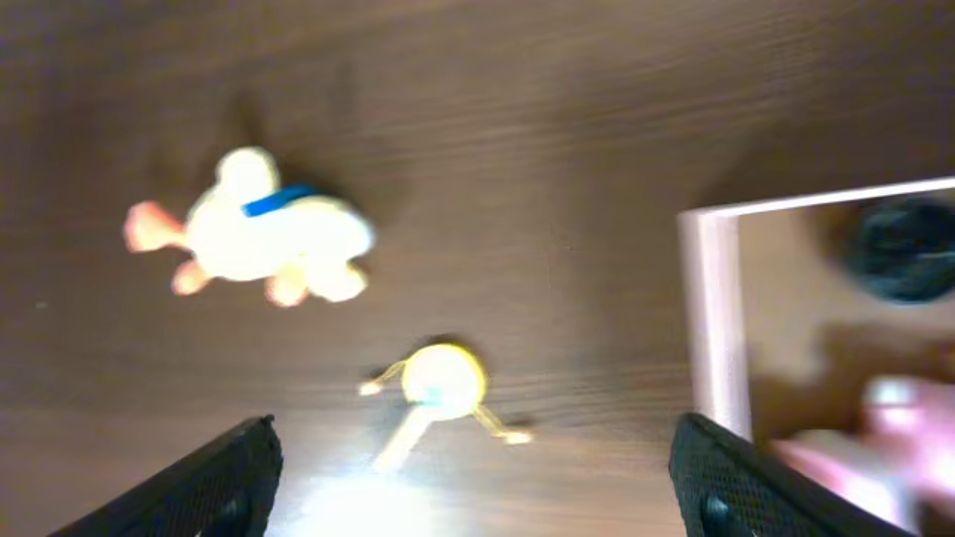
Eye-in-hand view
Operator: How far should the jaws open to grab the yellow disc at (x=442, y=379)? [centimeters] Just the number.
Robot: 5.5
